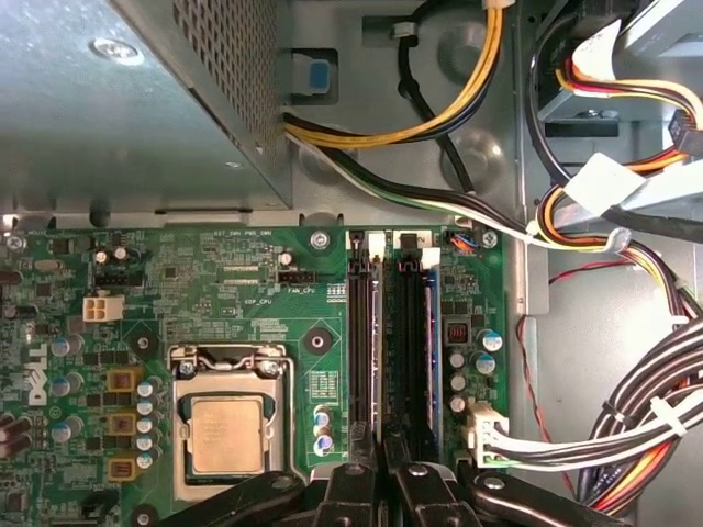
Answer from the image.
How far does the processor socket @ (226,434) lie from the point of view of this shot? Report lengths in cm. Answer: approx. 18.1 centimetres
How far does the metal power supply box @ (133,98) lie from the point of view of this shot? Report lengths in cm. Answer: approx. 7.6 centimetres
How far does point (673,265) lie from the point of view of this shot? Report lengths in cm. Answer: approx. 20.4 centimetres
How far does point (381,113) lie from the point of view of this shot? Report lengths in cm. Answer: approx. 20.2 centimetres
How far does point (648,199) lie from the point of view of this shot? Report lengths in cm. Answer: approx. 11.4 centimetres
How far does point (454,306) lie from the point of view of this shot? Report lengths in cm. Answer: approx. 18.8 centimetres
